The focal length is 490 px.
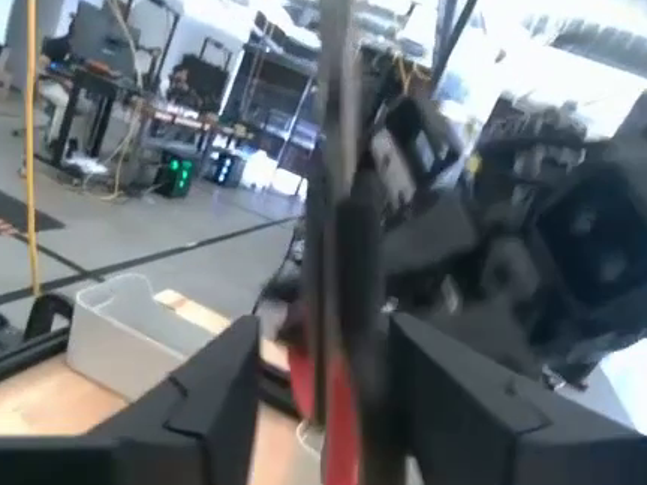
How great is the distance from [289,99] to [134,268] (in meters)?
3.202

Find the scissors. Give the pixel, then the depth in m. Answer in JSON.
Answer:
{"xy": [333, 265], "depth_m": 0.097}

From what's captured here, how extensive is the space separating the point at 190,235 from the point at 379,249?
4.011 m

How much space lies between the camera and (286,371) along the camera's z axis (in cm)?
67.6

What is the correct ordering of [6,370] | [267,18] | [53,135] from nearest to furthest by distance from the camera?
[6,370]
[53,135]
[267,18]

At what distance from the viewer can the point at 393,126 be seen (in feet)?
0.729

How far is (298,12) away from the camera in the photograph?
530.4 centimetres

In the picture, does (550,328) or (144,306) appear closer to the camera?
(550,328)

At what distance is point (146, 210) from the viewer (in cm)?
410.5

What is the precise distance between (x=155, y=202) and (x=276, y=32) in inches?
92.68

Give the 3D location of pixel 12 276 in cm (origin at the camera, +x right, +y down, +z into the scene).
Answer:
(-152.0, 16.4, 223.3)

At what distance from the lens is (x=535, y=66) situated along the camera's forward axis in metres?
4.562

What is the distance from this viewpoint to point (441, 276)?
18.6cm

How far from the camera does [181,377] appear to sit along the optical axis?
2.82 inches

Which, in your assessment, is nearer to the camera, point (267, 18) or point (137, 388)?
point (137, 388)

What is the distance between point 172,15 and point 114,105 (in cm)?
124.8

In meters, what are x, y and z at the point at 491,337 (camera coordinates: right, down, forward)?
(0.054, 0.031, 0.162)

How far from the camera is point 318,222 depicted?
104mm
